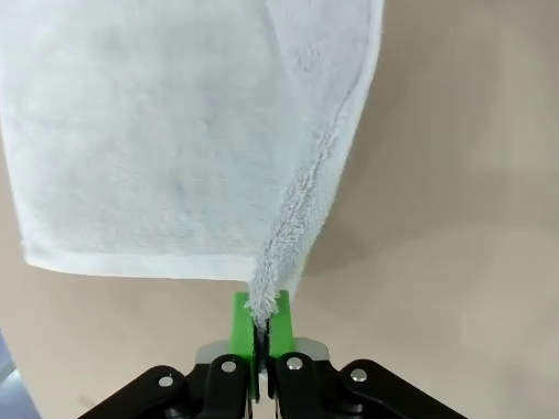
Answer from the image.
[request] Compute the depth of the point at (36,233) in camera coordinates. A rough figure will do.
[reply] 291 mm
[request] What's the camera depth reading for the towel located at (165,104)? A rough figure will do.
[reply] 238 mm
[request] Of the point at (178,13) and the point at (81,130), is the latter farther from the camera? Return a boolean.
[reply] true
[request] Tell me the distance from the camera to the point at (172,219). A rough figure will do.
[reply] 263 mm
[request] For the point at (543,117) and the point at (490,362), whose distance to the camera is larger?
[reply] the point at (490,362)
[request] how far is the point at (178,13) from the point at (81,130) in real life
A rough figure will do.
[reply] 107 mm
